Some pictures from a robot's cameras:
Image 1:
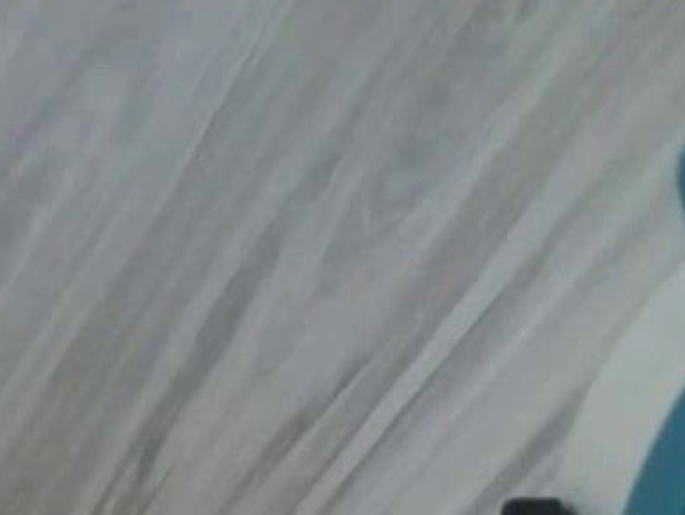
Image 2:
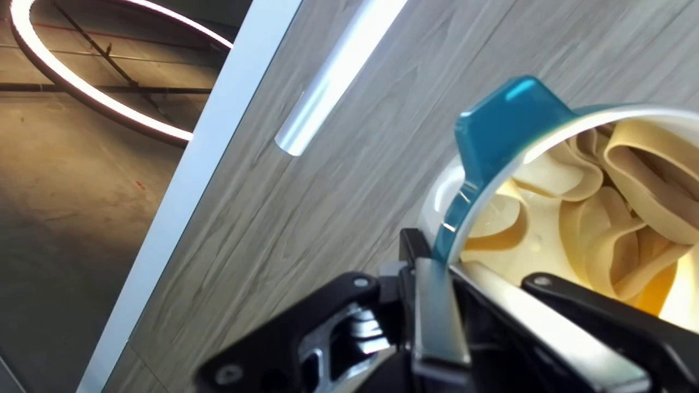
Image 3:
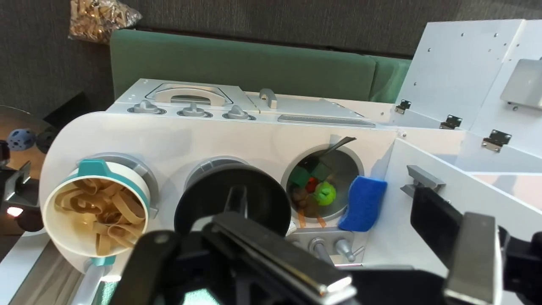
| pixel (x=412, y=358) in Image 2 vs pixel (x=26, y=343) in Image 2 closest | pixel (x=412, y=358) in Image 2 |
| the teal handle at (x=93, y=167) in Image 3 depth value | 38.4 cm |
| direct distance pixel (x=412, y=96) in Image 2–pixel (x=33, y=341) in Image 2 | 252.5 cm |
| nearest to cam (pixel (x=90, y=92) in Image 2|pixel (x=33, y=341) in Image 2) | pixel (x=33, y=341) in Image 2 |
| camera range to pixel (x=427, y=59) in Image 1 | 71.4 cm |
